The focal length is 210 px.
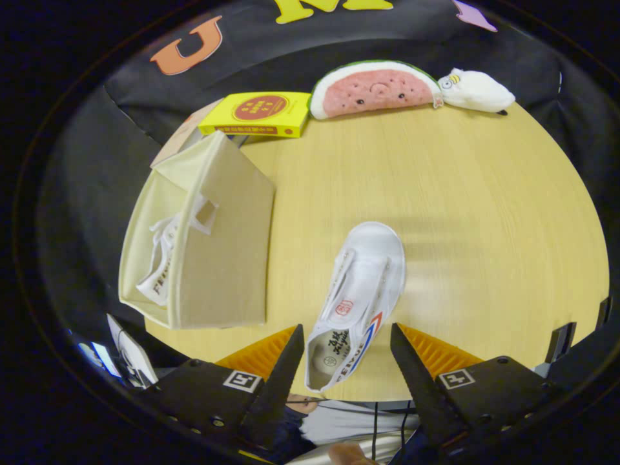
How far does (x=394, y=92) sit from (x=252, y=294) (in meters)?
0.469

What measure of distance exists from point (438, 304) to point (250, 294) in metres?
0.234

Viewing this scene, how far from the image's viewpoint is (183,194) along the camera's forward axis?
34.0 cm

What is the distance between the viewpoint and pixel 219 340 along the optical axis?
26.3 cm

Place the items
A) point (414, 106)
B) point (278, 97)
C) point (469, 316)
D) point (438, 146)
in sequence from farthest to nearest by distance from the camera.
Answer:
point (278, 97), point (414, 106), point (438, 146), point (469, 316)

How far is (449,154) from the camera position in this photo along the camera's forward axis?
276mm

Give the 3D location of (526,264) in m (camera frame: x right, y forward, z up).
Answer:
(0.301, 0.169, -0.052)

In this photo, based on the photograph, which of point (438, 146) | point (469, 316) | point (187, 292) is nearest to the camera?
point (187, 292)

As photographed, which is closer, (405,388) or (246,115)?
(405,388)

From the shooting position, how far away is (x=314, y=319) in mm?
242

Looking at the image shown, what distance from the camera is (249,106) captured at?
0.393 meters

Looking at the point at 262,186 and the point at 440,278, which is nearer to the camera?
the point at 440,278

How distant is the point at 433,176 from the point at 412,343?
282 mm

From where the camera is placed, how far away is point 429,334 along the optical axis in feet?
0.623

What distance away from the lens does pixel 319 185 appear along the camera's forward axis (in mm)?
330

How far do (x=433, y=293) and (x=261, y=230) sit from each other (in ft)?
0.808

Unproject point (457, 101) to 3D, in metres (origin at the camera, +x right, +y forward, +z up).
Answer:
(0.302, 0.279, 0.347)

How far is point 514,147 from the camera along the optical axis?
0.227 meters

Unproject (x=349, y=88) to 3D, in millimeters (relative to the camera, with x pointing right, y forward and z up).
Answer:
(56, 302, 321)

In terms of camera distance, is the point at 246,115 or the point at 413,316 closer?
the point at 413,316

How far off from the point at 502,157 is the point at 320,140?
363 mm

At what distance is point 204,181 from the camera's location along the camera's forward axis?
7.33 inches

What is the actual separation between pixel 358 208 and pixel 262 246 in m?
0.150
